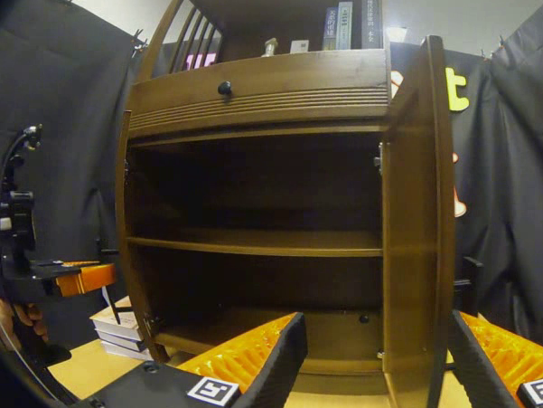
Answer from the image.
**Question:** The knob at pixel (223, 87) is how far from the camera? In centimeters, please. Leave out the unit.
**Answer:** 48.1

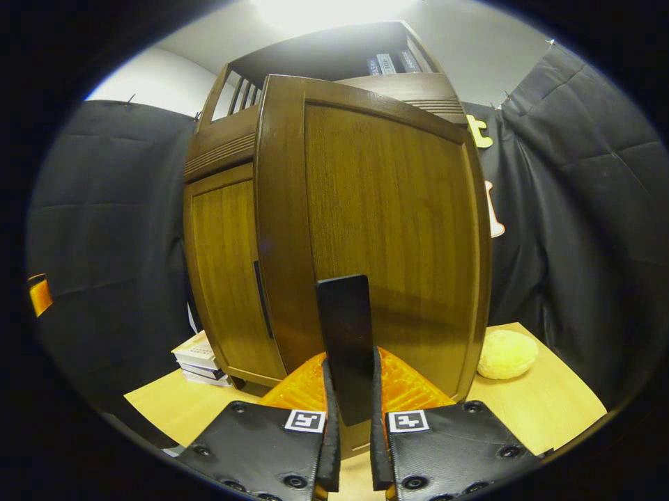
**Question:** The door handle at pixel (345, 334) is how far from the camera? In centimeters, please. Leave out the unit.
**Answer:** 11.9

